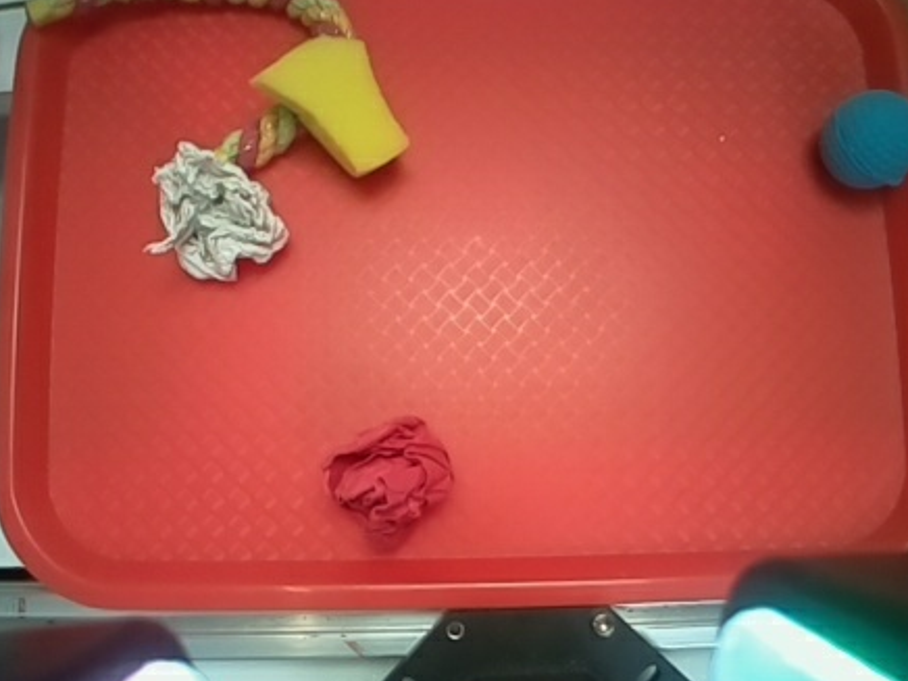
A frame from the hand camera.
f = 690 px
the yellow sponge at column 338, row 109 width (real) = 3.6 cm.
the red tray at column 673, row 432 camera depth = 29.4 cm.
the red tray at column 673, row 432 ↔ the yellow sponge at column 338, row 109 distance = 19.2 cm.
